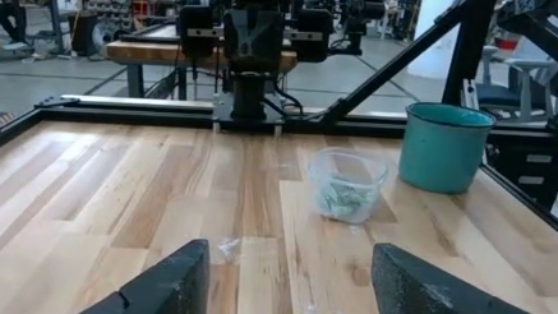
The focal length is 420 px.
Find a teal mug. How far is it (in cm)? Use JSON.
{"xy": [448, 129], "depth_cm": 50.6}
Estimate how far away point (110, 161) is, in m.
0.582
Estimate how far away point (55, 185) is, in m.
0.504
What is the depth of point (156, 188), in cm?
51.3
